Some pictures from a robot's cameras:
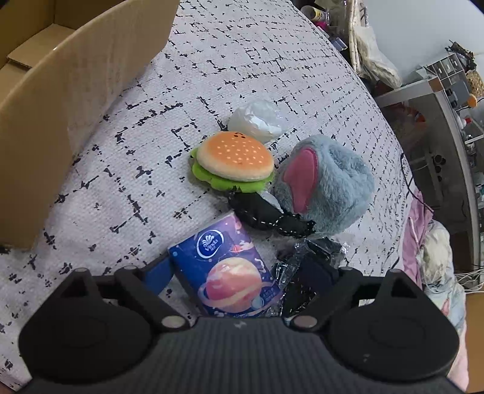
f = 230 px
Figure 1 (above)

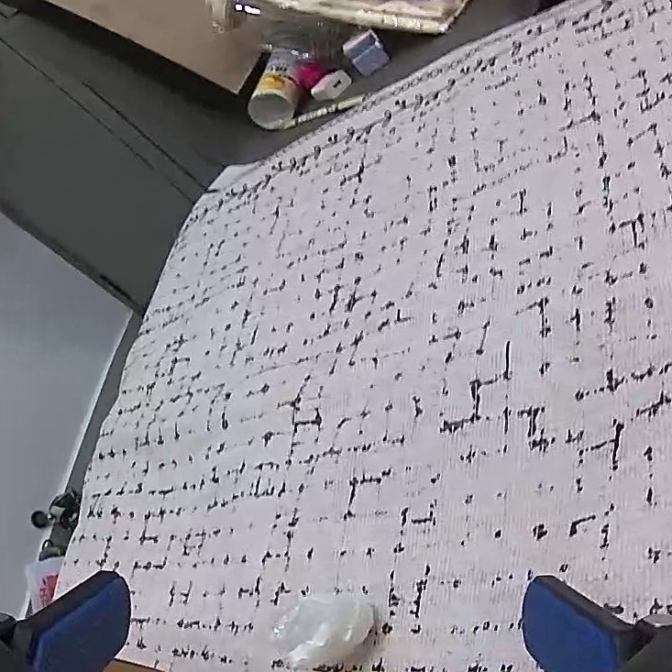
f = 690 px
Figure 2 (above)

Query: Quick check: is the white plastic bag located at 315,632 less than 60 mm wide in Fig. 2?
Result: Yes
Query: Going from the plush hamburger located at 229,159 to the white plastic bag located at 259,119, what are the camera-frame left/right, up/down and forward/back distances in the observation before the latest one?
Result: 23 mm right, 35 mm up, 16 mm forward
